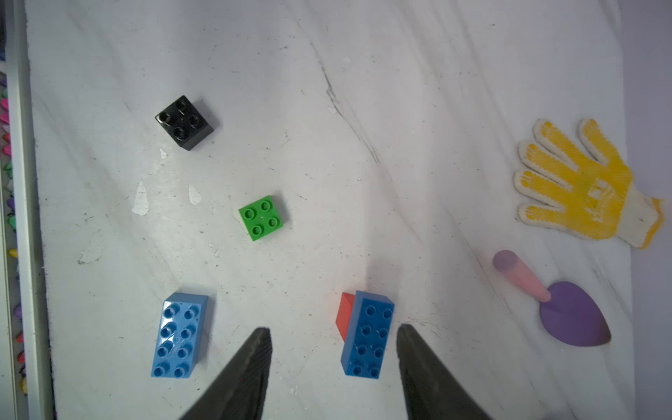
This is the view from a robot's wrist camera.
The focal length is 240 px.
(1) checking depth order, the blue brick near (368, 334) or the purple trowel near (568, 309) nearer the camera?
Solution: blue brick
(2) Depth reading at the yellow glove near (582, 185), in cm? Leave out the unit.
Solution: 31.7
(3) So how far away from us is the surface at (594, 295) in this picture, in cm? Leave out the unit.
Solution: 33.3
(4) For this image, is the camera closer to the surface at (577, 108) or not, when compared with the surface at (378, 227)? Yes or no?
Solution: No
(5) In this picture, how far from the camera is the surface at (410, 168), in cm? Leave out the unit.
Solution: 27.7
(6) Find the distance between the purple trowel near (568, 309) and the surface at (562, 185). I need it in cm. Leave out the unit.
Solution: 15.3
